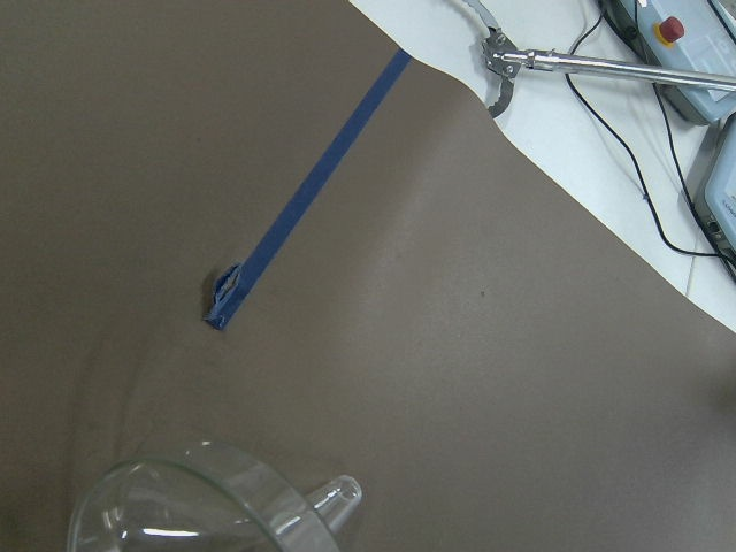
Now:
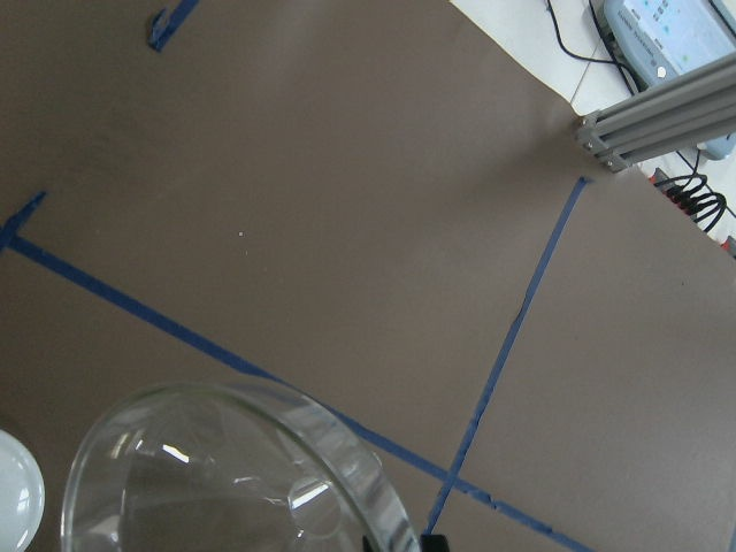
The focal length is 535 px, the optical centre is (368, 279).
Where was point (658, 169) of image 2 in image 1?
out of view
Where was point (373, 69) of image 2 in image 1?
[518, 321]
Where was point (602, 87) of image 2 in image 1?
[712, 284]
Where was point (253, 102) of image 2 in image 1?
[364, 398]
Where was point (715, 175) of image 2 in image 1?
out of view
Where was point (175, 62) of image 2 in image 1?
[247, 347]
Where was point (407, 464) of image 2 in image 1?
out of view
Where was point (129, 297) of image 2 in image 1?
out of view
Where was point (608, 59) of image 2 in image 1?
[711, 251]
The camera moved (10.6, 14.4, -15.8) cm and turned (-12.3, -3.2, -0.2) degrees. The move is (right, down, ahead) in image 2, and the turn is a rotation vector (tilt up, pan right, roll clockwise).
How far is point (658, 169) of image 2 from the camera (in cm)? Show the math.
Match in image 1: out of view, so can't triangulate
Depth ≈ 71.2 cm
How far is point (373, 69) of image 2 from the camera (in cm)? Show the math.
Match in image 1: (518, 321)
Lens distortion: small
Corrected for the turn = (518, 321) rotated by (12.3, 3.2, 0.2) degrees = (552, 206)
Disparity in x = 552 - 373 = 179 px
Pixels from centre = 552 - 368 = 184 px
Depth = (focal length · move right - pixels from centre · move ahead) / disparity = (535 · 10.6 - 184 · (-15.8)) / 179 = (5671 - (-2907.2)) / 179 = 8578.2 / 179 = 47.9 cm
